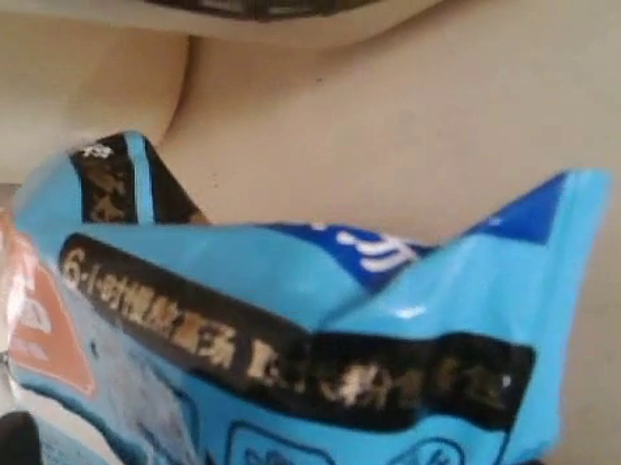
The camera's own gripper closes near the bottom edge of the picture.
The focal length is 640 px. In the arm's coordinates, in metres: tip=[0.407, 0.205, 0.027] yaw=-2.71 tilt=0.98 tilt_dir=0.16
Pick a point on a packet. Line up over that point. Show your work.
Packet: pixel (276, 393)
Going straight down, the gripper lands at: (243, 456)
Offset right in the picture ≈ 0.035 m
Offset up in the picture ≈ 0.024 m
Picture right, in the arm's axes = (cos(yaw), sin(yaw)) = (cos(-2.71), sin(-2.71)) = (-0.908, -0.418)
Picture up, in the arm's axes = (-sin(yaw), cos(yaw)) = (0.418, -0.908)
Move = offset right * picture right + offset up * picture up = 0.035 * (-0.908, -0.418) + 0.024 * (0.418, -0.908) = (-0.022, -0.036) m
Goal = tip + move = (0.407, 0.205) + (-0.022, -0.036) = (0.385, 0.169) m
Distance to move = sqrt((-0.022)^2 + (-0.036)^2) = 0.042 m
Lined up before moving (within 0.02 m)? 0.042 >= 0.02, so no
